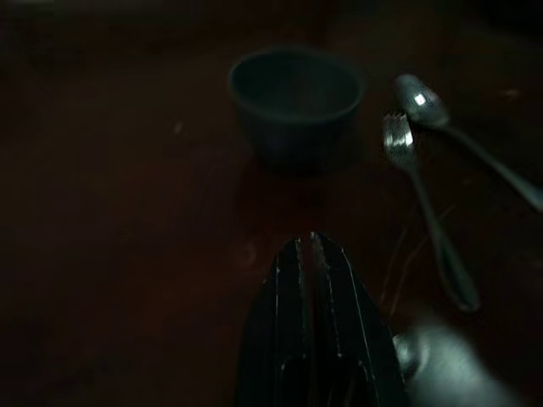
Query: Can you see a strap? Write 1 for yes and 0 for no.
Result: 0
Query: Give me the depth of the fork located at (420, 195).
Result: ~11.4 inches.
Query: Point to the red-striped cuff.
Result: Can't see any red-striped cuff.
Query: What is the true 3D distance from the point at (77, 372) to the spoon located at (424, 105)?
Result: ~14.3 inches.
